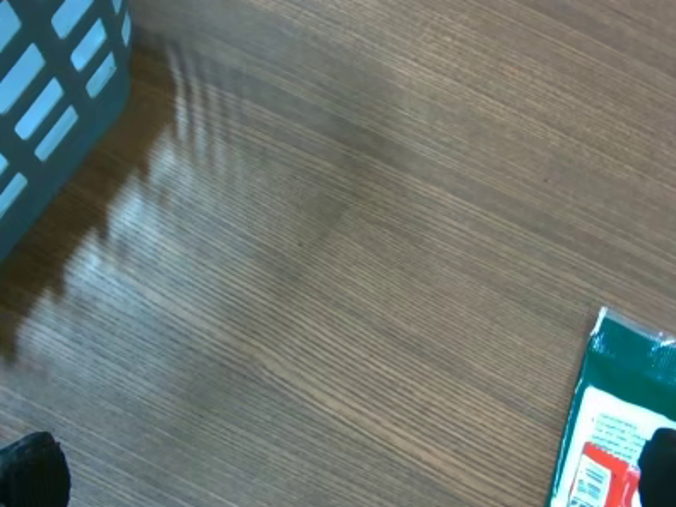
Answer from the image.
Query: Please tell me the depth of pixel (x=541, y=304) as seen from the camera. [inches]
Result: Looks like 11.6 inches.
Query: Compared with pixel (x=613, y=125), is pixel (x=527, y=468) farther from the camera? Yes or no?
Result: no
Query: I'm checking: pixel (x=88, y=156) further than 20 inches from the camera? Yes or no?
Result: no
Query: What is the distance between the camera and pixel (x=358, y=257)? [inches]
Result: It's 11.7 inches away.
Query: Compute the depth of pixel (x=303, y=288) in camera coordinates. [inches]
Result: Somewhere near 11.4 inches.
